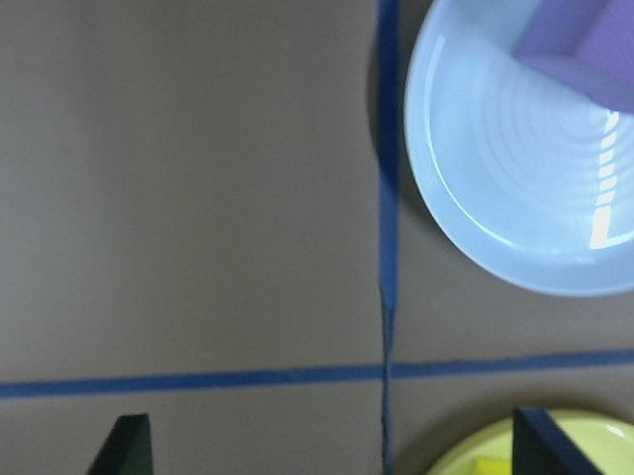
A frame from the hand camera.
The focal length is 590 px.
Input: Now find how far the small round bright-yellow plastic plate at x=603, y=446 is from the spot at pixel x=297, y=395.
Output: 18.1 cm
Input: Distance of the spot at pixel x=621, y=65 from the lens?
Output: 22.7 cm
